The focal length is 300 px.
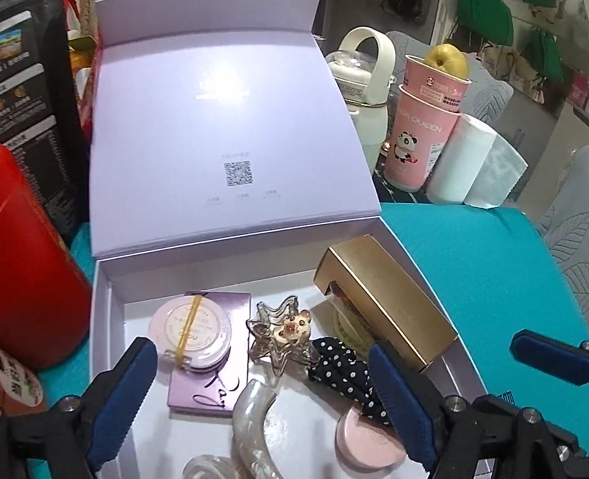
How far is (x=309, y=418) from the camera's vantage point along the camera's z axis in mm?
174

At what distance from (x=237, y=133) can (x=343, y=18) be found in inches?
129.87

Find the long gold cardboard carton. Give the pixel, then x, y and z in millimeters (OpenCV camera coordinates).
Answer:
(388,300), at (59, 37, 178)

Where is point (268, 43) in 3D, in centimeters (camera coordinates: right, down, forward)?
(-2.0, -19.9, 25.8)

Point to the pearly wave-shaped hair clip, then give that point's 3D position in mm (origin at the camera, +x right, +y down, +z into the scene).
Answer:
(236, 472), at (-26, 116, 115)

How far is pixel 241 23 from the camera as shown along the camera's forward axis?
0.824 ft

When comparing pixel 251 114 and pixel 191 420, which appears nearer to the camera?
pixel 191 420

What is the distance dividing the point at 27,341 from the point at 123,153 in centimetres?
15.3

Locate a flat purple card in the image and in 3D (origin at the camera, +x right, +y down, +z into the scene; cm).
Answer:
(212, 388), at (-4.9, 9.2, 16.4)

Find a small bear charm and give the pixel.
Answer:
(286, 334)

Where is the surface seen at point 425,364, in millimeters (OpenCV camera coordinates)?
(75, 68, 148)

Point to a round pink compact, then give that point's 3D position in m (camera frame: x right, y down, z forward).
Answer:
[369,442], at (0.049, 0.120, 0.147)

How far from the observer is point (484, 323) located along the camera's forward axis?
0.248 m

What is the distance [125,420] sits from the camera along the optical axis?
71mm

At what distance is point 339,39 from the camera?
275.7 centimetres

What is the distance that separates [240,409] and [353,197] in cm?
17.4

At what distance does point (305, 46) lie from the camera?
0.885ft

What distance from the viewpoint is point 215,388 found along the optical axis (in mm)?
165

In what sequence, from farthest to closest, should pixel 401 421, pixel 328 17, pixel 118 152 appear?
pixel 328 17
pixel 118 152
pixel 401 421

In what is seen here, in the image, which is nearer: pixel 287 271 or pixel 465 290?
pixel 287 271

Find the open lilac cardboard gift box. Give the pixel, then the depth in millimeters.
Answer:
(105, 320), 160 millimeters

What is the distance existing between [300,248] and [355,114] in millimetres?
150

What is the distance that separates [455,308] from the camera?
0.256 m
